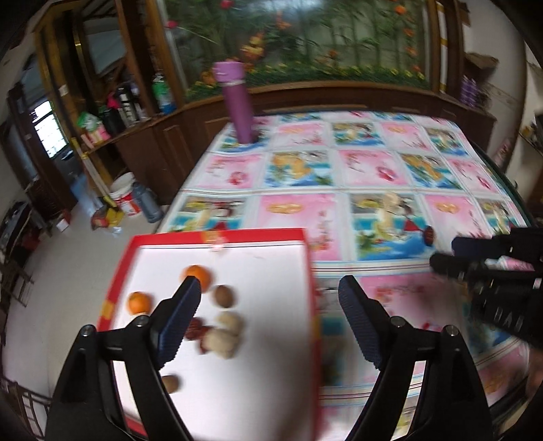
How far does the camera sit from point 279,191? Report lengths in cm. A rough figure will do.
approximately 35 centimetres
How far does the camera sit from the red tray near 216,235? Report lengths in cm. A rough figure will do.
approximately 26 centimetres
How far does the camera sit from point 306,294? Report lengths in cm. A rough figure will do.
approximately 22 centimetres
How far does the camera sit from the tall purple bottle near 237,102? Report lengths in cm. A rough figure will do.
approximately 43 centimetres
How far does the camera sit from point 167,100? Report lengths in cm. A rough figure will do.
approximately 111 centimetres
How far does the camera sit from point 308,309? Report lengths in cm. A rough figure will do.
approximately 21 centimetres
